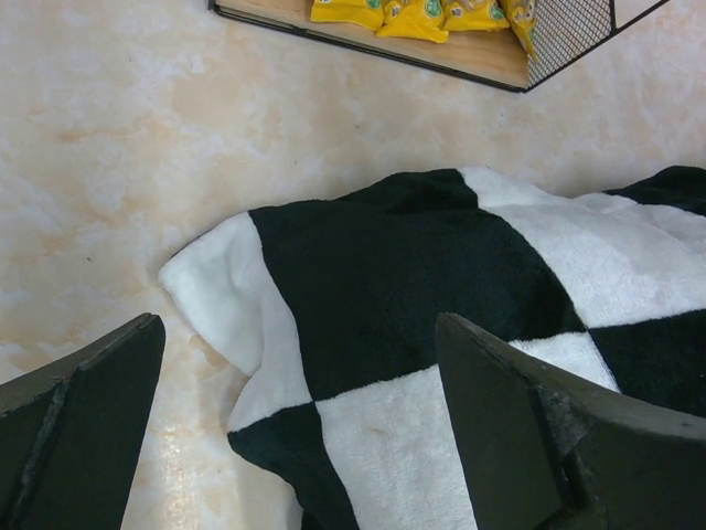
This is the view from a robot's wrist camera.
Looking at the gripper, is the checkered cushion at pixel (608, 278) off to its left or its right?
right

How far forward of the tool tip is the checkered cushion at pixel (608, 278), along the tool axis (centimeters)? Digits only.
7.8

